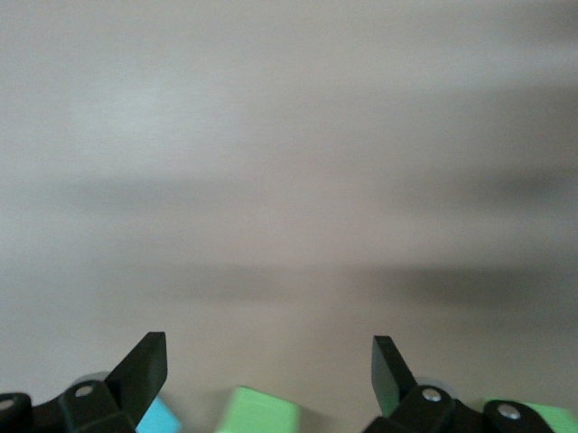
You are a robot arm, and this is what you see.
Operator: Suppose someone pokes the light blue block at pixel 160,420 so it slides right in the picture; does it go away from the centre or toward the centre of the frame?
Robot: toward the centre
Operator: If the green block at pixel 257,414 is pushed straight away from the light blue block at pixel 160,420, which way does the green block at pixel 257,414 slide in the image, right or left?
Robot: right
